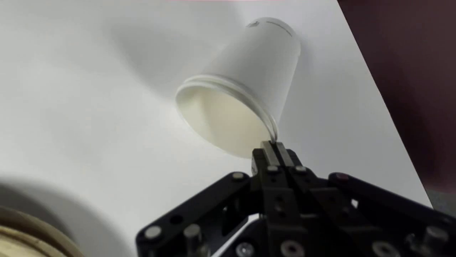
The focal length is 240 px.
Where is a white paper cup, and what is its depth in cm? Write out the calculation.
Position in the image: (243, 70)
Opposite edges: (220, 53), (278, 120)
Size in the image = √((278 − 220)² + (120 − 53)²) = 89 px
True size ≈ 6.3 cm
Depth = focal length × true size / size in the image = 240 × 6.3 / 89 = 17.0 cm
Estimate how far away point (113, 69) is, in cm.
20.5
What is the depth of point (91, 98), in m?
0.202
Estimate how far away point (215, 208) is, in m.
0.098
